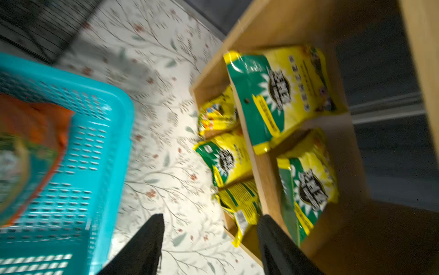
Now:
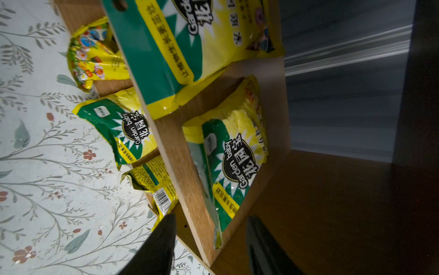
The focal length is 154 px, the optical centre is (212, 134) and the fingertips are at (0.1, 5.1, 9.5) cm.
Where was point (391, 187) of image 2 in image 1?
out of view
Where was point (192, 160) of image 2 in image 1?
[279, 181]
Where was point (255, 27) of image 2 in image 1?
[319, 98]
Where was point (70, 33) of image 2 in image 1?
[197, 104]
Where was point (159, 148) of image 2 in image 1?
[254, 173]
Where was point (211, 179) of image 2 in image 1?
[293, 196]
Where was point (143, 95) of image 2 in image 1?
[251, 141]
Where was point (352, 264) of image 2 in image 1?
out of view
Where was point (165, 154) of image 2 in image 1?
[258, 177]
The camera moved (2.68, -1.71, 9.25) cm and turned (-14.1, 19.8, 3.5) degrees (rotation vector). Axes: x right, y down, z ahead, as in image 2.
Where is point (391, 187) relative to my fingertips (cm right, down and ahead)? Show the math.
In image 1: out of view, so can't triangulate
Depth ≈ 20.1 cm
Right of the camera ≈ 23.4 cm
Down from the camera ≈ 6.4 cm
Offset = (right, down, depth) - fingertips = (23.4, 6.4, 20.1) - (0.1, 5.1, 9.5) = (23.3, 1.3, 10.6) cm
Would the fingertips close on that exact spot? no
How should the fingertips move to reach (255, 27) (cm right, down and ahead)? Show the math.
In image 1: (319, 98)
Lens distortion: small, but non-square pixels can throw off triangulation
Depth ≈ 15.3 cm
Right of the camera ≈ 4.2 cm
Down from the camera ≈ -10.0 cm
Offset = (right, down, depth) - fingertips = (4.2, -10.0, 15.3) - (0.1, 5.1, 9.5) = (4.1, -15.1, 5.8) cm
Would the fingertips close on that exact spot? no
